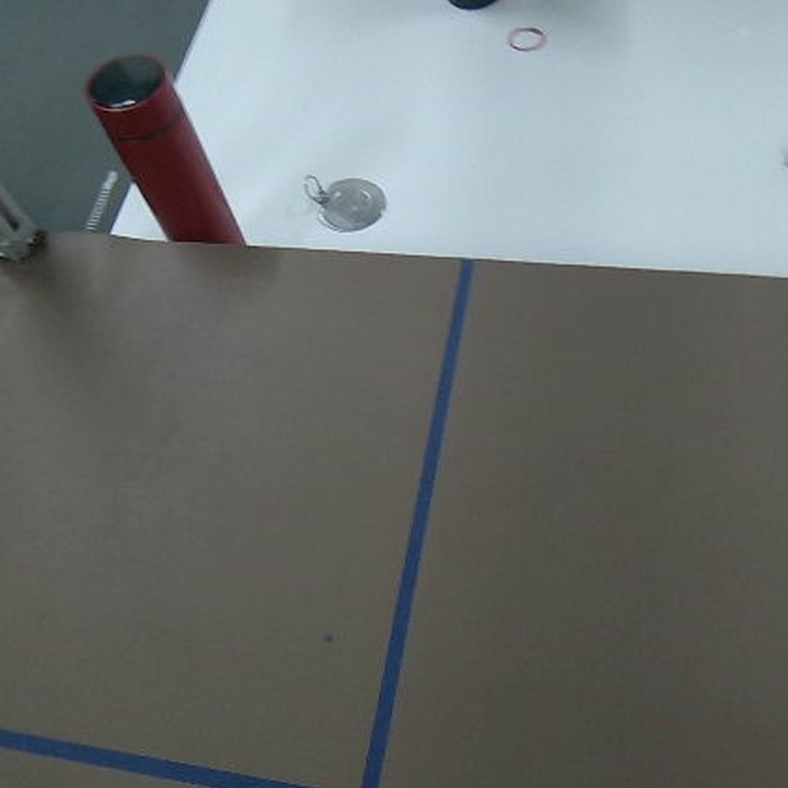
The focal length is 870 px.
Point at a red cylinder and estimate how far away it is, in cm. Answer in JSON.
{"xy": [164, 152], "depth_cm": 66.3}
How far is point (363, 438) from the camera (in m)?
0.614
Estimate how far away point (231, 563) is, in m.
0.579
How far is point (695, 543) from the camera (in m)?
0.549
